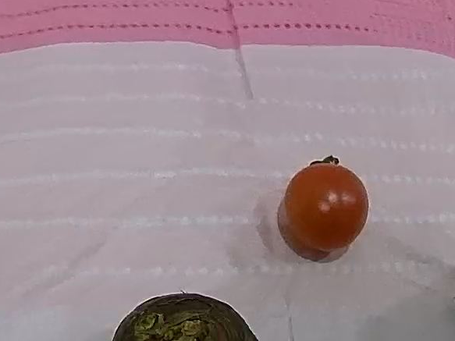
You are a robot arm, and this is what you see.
In a per-half count of items, which half's total, left or right, does the red tomato located at 325,202 not add to?
=> left
Where should a robot be, right or left of the red tomato located at 325,202, to push it away from the side edge of the picture it's nearest?
=> right
